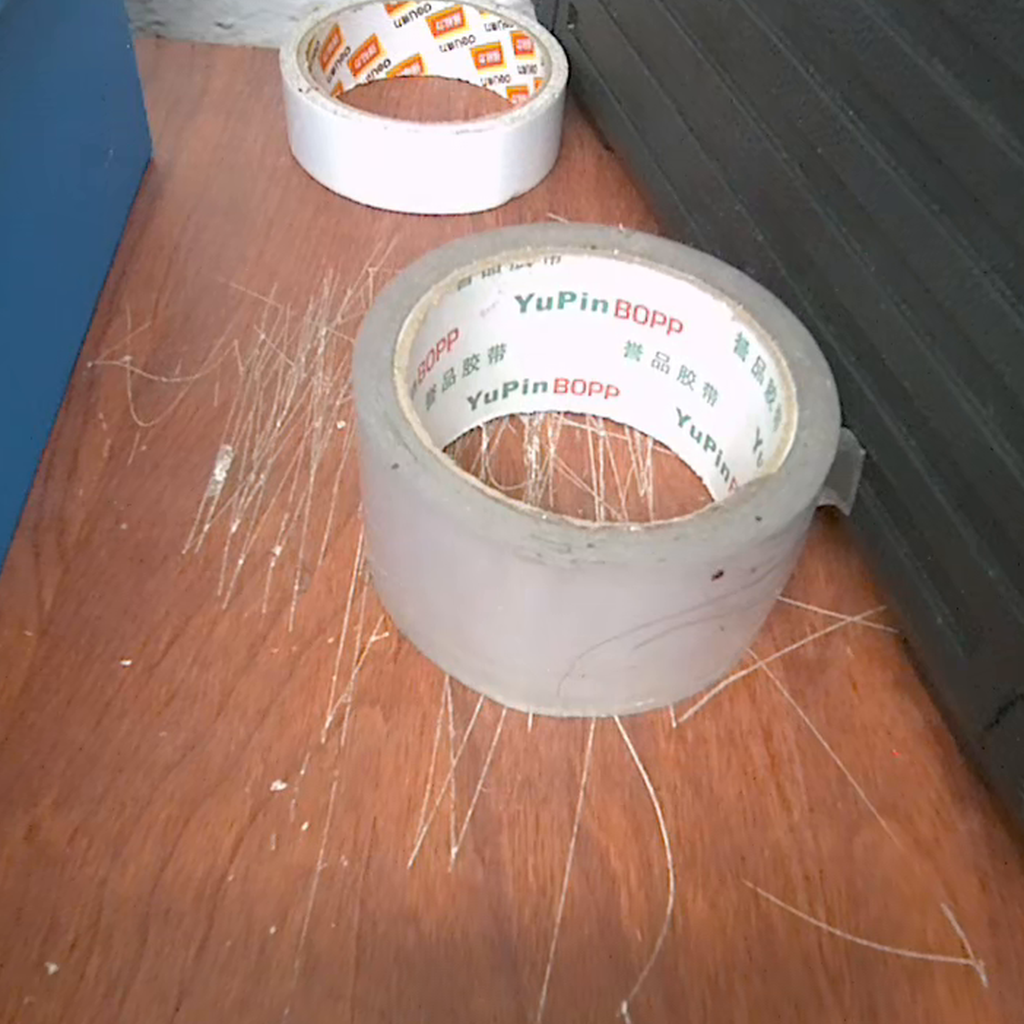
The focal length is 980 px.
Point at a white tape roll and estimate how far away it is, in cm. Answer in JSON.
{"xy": [586, 620], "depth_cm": 17.7}
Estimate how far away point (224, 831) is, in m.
0.180
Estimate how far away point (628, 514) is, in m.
0.231
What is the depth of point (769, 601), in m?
0.192
